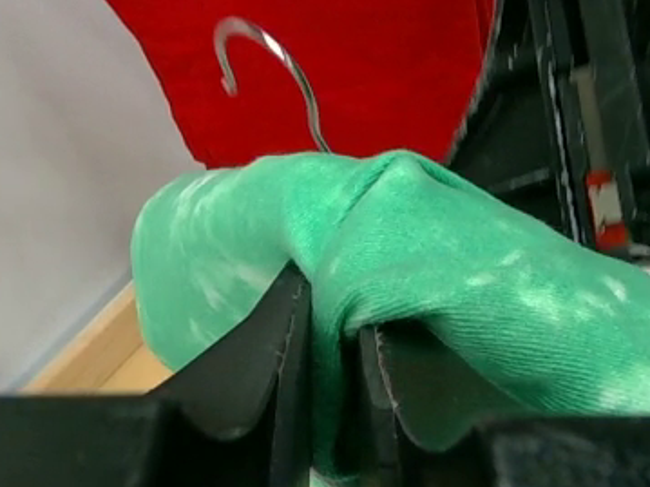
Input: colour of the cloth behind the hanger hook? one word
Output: Red
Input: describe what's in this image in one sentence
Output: A dark two-fingered gripper pinches a piece of green fabric, with a metal hanger hook, a red cloth and some black equipment behind it.
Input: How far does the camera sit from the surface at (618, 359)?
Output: It's roughly 10.8 centimeters from the lens.
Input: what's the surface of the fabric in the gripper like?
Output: It has fine ribbed lines with paler, faded-looking patches.
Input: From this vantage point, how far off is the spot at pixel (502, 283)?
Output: Around 11.0 centimeters.
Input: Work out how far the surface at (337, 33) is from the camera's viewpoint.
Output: Maybe 40.3 centimeters.
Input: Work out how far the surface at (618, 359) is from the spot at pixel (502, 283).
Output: Best guess: 2.1 centimeters.
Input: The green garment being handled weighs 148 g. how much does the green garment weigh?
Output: The green garment weighs 148 g.
